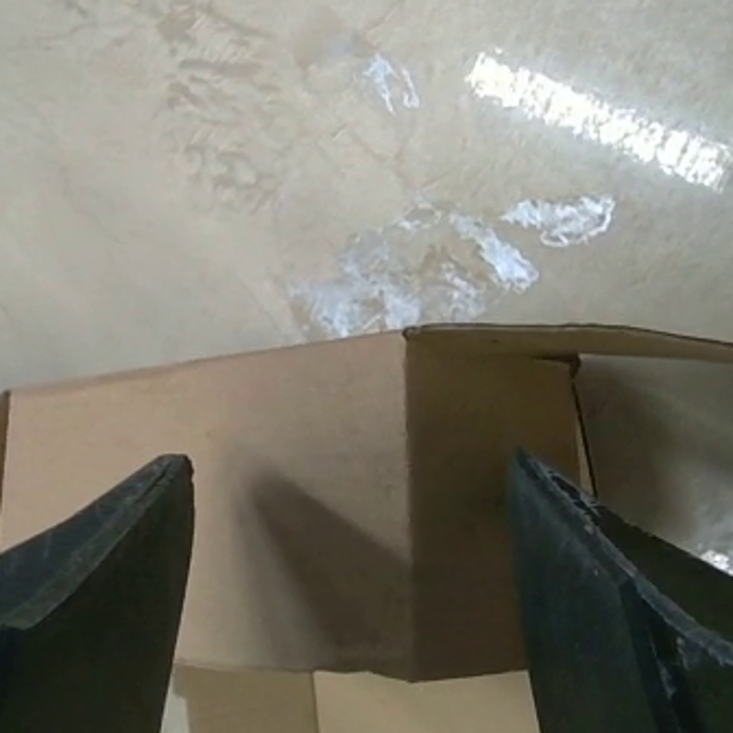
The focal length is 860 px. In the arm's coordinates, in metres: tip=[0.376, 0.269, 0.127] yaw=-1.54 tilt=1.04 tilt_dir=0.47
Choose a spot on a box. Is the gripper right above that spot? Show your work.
Box: at (352, 546)
Going straight down, the gripper lands at: (359, 465)
Offset right in the picture ≈ 0.000 m
Offset up in the picture ≈ -0.014 m
Picture right, in the arm's axes = (cos(yaw), sin(yaw)) = (cos(-1.54), sin(-1.54)) = (0.031, -1.000)
Picture up, in the arm's axes = (-sin(yaw), cos(yaw)) = (1.000, 0.031)
Move = offset right · picture right + offset up · picture up = 0.000 · (0.031, -1.000) + (-0.014) · (1.000, 0.031) = (-0.014, 0.000) m
New position = tip + move = (0.376, 0.269) + (-0.014, 0.000) = (0.362, 0.269) m
Distance to move = √((-0.014)² + 0.000²) = 0.014 m
Lined up (within 0.02 m)? 0.014 < 0.02, so yes
